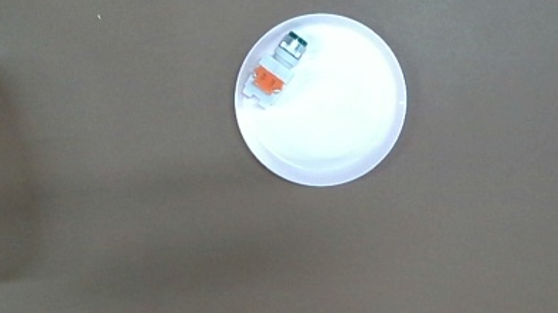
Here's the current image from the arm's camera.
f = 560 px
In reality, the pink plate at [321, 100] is 18.5 centimeters wide.
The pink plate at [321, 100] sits 60.7 centimeters from the camera.
